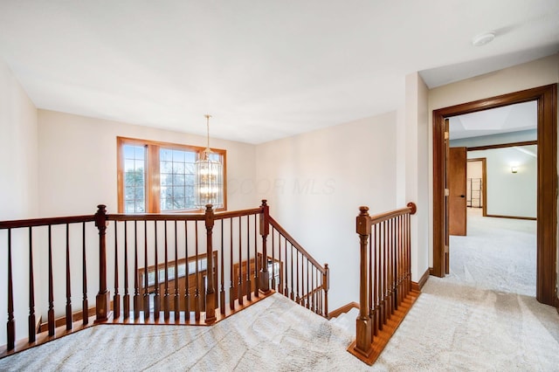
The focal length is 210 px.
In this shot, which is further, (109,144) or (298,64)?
(109,144)

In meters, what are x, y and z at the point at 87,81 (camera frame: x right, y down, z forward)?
(-2.10, -1.14, 2.26)

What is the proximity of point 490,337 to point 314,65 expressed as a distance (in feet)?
8.65

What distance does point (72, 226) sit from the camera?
10.3ft

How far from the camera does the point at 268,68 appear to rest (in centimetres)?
206

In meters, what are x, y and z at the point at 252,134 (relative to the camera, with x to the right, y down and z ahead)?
(-0.60, -1.16, 4.67)

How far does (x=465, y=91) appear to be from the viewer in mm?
2268

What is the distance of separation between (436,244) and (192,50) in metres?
3.23

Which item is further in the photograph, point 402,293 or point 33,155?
point 33,155

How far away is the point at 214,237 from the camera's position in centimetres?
478

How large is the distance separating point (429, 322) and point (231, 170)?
450cm

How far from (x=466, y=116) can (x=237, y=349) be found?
4.59m

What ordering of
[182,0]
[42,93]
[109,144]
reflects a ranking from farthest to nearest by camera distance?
[109,144], [42,93], [182,0]

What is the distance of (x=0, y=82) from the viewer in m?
1.81

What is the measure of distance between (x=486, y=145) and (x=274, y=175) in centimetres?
496

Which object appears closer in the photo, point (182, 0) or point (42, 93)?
point (182, 0)

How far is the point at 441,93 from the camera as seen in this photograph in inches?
95.4

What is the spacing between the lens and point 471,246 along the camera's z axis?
3625 millimetres

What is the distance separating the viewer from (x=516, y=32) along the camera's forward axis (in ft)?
5.22

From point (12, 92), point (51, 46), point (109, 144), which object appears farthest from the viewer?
point (109, 144)

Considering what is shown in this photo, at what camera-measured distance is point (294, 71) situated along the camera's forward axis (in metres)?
2.12

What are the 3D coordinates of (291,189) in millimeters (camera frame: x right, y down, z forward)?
(281, 73, 4918)

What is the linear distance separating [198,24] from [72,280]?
12.8ft
